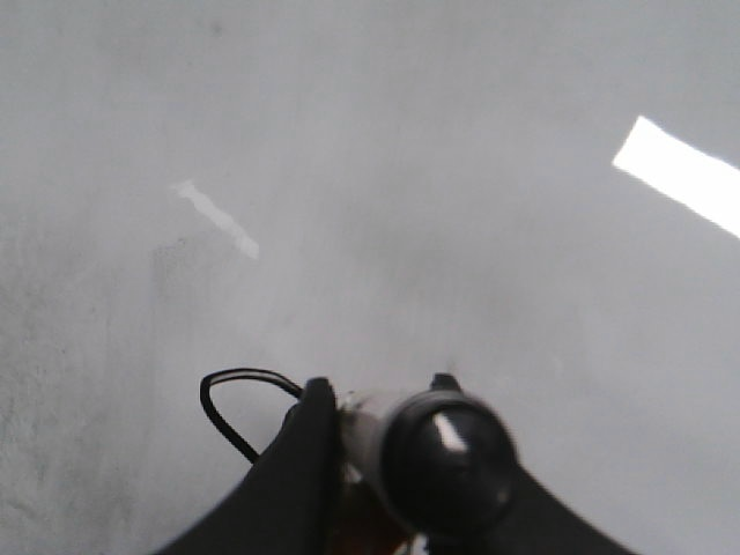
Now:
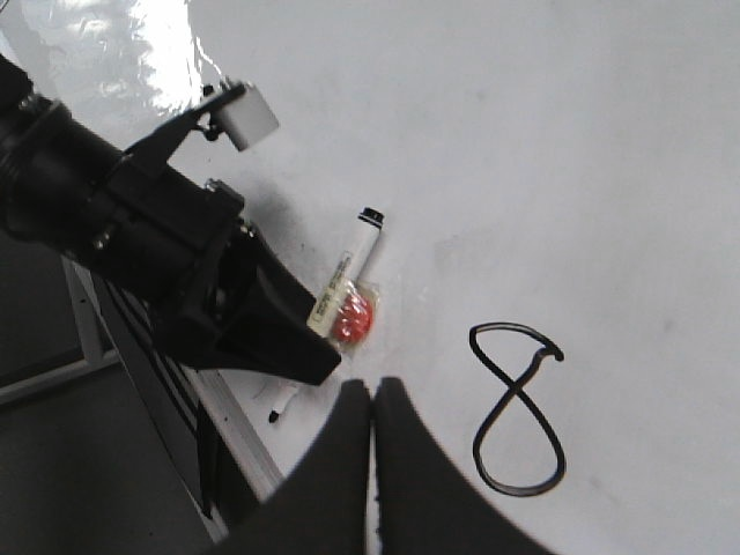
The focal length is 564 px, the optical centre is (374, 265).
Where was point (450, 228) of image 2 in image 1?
[175, 229]
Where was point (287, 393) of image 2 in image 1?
out of view
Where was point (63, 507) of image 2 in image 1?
out of view
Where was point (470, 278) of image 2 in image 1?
[202, 303]
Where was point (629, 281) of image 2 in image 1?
[406, 308]
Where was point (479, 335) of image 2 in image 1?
[213, 389]
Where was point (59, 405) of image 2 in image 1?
out of view
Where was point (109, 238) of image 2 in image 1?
moved
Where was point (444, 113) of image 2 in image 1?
[166, 59]
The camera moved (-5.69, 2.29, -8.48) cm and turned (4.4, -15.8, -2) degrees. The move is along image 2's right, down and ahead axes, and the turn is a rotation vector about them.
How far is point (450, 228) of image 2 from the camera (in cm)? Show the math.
Match in image 1: (175, 229)
Lens distortion: small
Corrected for the turn = (175, 229) rotated by (-4.4, 15.8, 2) degrees = (339, 270)
Disparity in x = 339 - 450 = -111 px
Pixels from centre = 339 - 374 = -35 px
Depth = (focal length * move right - pixels from centre * move ahead) / disparity = (564 * (-5.69) - (-35) * (-8.48)) / (-111) = (-3209.16 - 296.8) / (-111) = -3505.96 / (-111) = 31.6 cm
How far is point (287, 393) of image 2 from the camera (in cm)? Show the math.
Match in image 1: out of view, so can't triangulate
Estimated depth: about 34.4 cm
